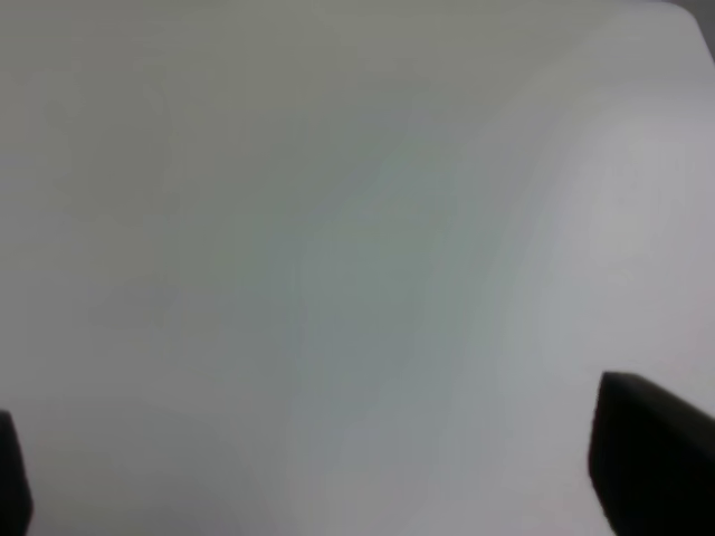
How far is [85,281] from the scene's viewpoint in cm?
39.7

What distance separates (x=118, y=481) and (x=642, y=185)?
15.10 inches

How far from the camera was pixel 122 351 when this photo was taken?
37.6 centimetres

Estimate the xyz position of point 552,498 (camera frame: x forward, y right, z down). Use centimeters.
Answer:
(35.7, 9.7, 11.2)

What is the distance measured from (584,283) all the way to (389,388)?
148 millimetres

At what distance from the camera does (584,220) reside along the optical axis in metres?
0.461

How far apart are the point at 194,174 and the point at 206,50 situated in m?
0.118

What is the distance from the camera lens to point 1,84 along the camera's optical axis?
46.9 centimetres

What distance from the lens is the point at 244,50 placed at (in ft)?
1.665

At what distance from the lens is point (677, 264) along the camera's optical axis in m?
0.447

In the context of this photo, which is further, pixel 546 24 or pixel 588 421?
pixel 546 24

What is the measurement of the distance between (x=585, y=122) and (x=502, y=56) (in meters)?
0.084

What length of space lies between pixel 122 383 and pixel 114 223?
0.346 ft

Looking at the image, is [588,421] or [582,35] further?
[582,35]

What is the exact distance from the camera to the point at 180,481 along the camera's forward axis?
34.3cm

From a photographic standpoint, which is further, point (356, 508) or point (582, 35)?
point (582, 35)

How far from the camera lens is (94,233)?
414 mm

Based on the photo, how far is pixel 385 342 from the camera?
395mm

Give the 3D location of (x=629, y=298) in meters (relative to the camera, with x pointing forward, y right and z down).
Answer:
(0.431, 0.166, 0.010)

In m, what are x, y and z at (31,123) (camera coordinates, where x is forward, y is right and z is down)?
(0.454, -0.218, -0.104)

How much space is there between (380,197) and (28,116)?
0.238 metres
